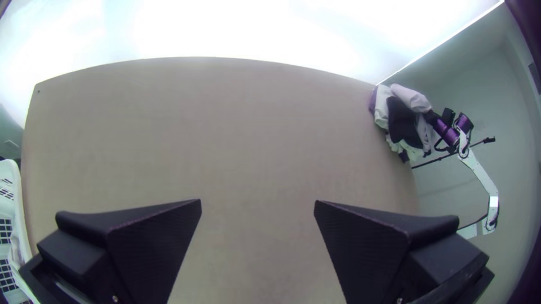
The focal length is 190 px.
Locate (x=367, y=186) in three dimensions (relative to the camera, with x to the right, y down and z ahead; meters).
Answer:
(0.303, 0.084, 0.469)

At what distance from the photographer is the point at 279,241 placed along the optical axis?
318 millimetres

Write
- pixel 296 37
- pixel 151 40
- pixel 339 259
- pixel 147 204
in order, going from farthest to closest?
pixel 296 37 > pixel 151 40 > pixel 147 204 > pixel 339 259

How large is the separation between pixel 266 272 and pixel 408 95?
68.5 centimetres

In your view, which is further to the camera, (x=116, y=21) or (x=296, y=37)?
(x=296, y=37)

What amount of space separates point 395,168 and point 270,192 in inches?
21.34

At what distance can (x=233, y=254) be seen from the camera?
27.9 centimetres

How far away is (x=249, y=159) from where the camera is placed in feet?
1.115

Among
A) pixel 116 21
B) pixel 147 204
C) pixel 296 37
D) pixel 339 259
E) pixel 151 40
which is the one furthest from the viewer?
pixel 296 37

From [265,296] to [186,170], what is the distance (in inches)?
10.07

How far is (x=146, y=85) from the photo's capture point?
293 mm

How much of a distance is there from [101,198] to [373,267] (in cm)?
31.8

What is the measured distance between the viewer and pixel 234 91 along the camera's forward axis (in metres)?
0.370

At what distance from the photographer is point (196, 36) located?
47.3 centimetres

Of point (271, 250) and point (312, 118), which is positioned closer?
point (271, 250)

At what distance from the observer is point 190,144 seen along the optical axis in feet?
0.991

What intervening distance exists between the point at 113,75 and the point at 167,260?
0.361 meters

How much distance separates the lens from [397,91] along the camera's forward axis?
0.542 m

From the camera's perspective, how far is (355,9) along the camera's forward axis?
0.453 m

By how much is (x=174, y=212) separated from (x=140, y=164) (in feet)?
0.755

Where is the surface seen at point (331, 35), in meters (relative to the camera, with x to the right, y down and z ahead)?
(0.277, -0.446, 0.582)

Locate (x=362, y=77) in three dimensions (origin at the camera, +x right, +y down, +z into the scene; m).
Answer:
(0.591, -0.440, 0.908)

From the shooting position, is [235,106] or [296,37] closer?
[235,106]
